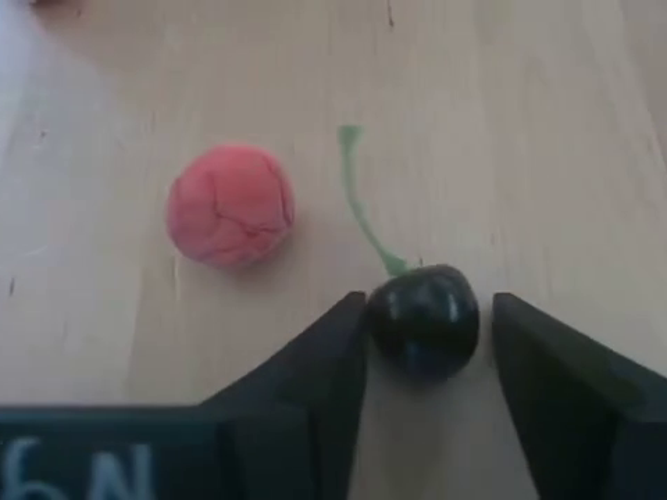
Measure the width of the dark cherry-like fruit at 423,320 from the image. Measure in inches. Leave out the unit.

0.8

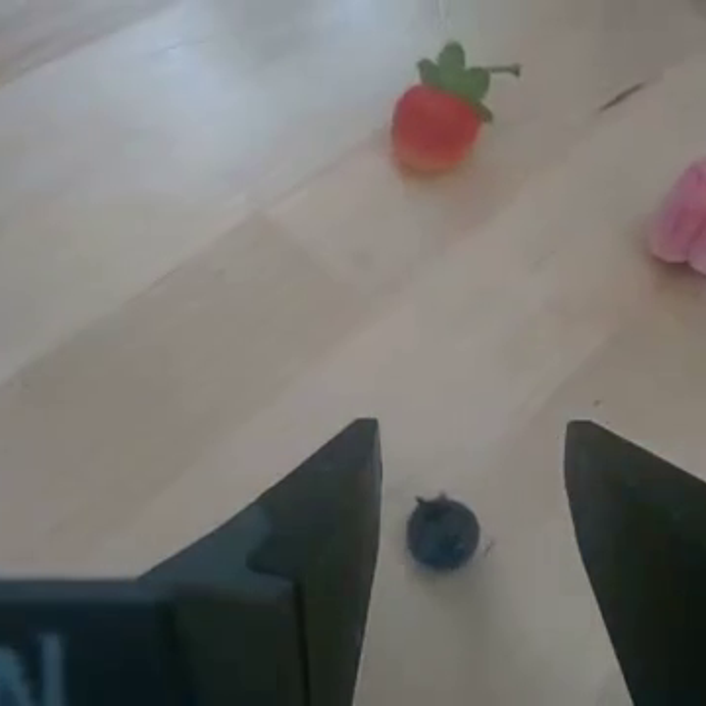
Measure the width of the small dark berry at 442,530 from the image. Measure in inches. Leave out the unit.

0.6

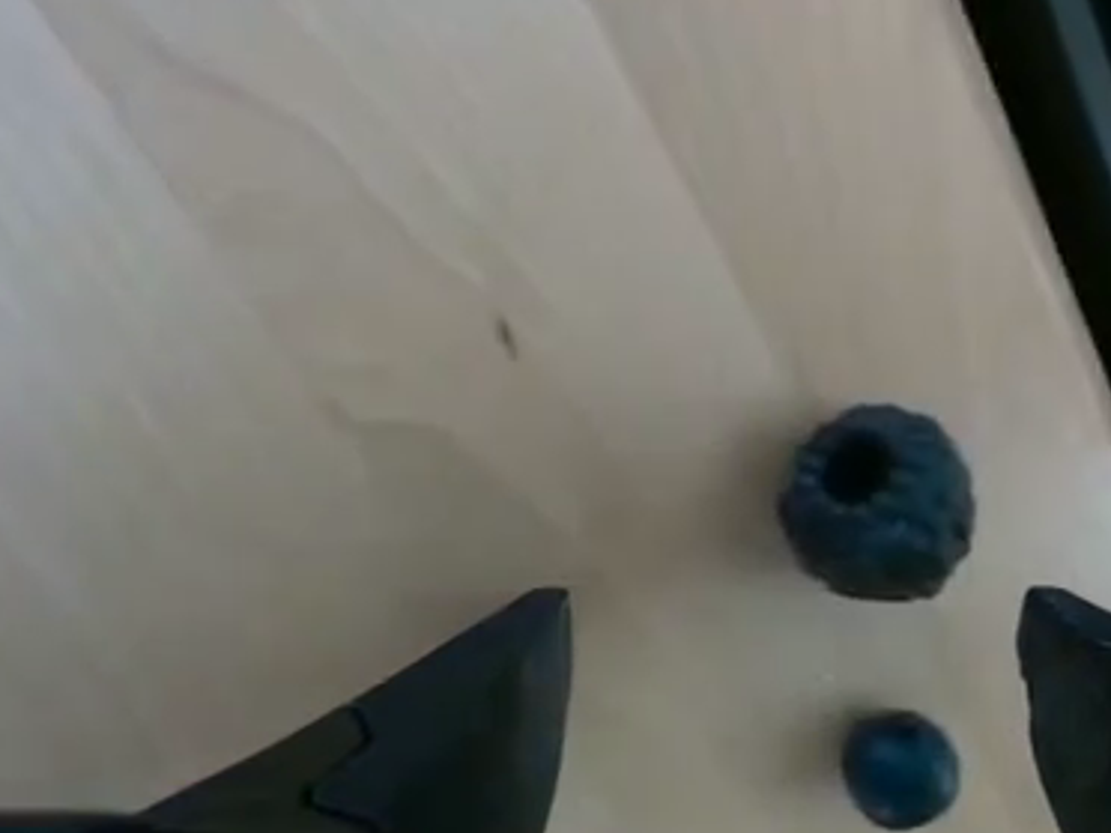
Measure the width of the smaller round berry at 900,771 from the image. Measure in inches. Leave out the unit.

0.6

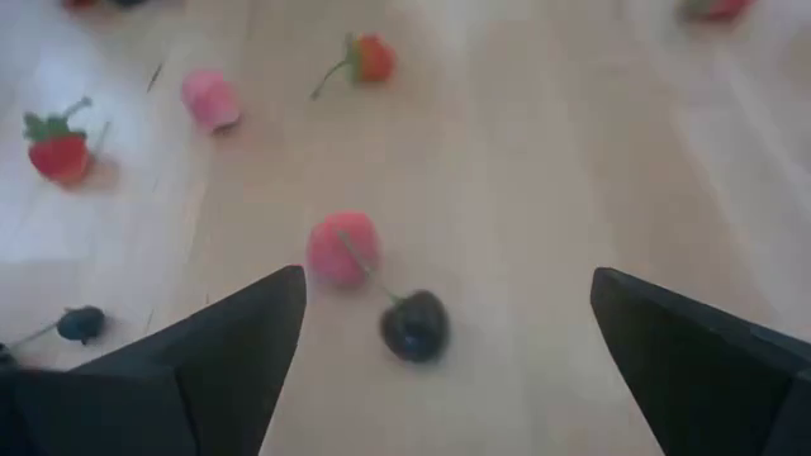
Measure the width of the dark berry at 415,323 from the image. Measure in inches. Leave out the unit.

1.0

